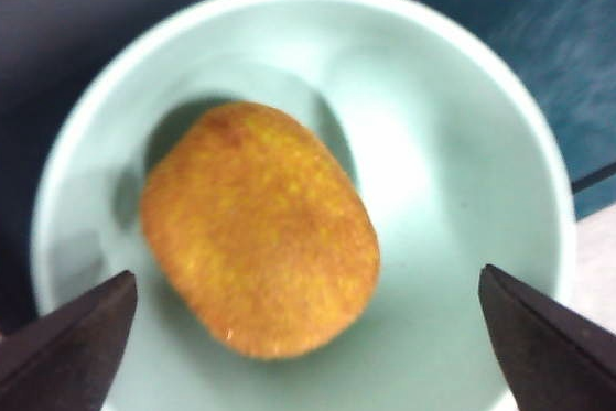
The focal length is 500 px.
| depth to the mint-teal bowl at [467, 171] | 16.0 cm |
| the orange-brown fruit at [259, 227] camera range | 12.6 cm |
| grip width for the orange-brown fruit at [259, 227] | 5.5 cm |
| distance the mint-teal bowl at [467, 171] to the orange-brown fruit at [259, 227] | 7.3 cm |
